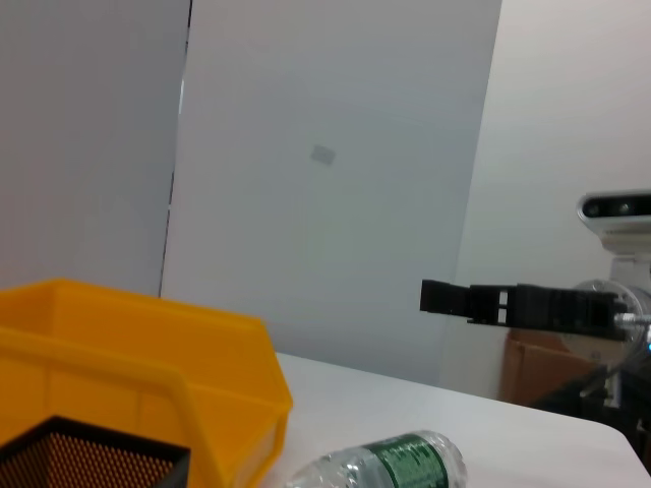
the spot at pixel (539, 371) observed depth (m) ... 2.517
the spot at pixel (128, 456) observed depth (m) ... 0.288
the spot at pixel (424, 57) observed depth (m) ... 0.807
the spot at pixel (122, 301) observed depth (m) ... 0.506
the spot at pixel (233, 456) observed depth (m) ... 0.383
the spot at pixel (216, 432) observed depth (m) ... 0.479
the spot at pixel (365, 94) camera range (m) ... 0.818
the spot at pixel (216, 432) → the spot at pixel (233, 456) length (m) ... 0.101
